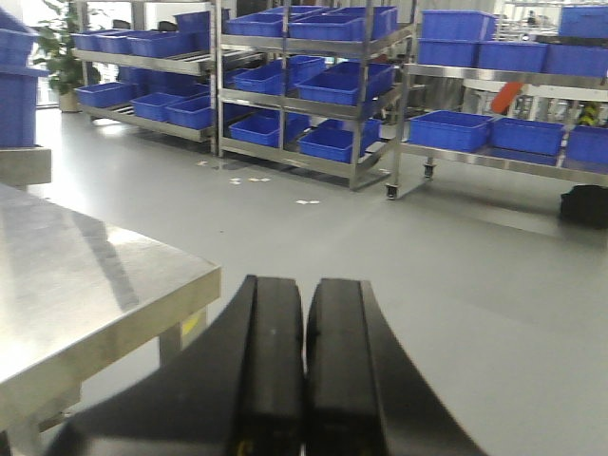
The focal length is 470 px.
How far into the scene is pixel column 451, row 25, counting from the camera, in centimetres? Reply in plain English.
In camera coordinates, pixel column 451, row 25 has a depth of 262.4 cm.
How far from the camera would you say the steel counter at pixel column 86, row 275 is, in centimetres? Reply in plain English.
The range from the camera to the steel counter at pixel column 86, row 275 is 44.8 cm.
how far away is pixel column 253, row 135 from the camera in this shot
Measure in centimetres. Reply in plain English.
Seen from the camera, pixel column 253, row 135 lies at a depth of 353.9 cm.
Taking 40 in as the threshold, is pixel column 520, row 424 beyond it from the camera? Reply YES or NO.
YES
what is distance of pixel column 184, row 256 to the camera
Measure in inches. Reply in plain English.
The camera sees pixel column 184, row 256 at a depth of 19.9 in.
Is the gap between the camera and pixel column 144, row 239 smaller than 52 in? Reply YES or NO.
YES
